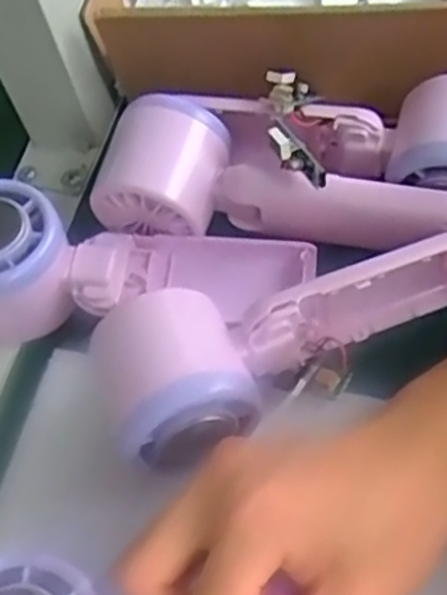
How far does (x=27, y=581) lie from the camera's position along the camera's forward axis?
0.874 feet

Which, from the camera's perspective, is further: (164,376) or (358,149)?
(358,149)

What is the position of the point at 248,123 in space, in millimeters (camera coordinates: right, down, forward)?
(12, -84, 397)

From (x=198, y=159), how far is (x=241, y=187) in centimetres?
2.6

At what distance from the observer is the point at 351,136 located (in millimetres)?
373

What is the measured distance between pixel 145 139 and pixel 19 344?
11.2 centimetres

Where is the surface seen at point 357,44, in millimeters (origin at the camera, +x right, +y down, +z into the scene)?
(63, -119, 383)

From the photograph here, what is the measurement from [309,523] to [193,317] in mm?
106

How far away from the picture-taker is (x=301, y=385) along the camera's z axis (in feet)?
1.098

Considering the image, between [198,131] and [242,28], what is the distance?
54 mm

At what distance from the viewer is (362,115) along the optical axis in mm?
371

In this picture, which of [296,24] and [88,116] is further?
[88,116]

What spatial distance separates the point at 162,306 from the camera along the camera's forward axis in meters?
0.322

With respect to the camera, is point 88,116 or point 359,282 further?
point 88,116

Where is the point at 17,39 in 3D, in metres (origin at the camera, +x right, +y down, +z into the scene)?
(-0.095, -0.119, 0.390)

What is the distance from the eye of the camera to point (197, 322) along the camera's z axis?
32.2cm

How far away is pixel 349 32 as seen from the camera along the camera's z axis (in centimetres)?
37.7

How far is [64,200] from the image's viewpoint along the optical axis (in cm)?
42.9

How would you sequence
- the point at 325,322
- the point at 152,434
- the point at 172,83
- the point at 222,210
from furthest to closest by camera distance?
the point at 172,83, the point at 222,210, the point at 325,322, the point at 152,434

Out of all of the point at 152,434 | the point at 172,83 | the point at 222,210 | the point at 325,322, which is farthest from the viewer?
the point at 172,83

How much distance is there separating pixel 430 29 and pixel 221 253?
0.140 meters

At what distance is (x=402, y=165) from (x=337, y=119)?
0.040 metres

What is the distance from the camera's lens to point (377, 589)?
9.44 inches
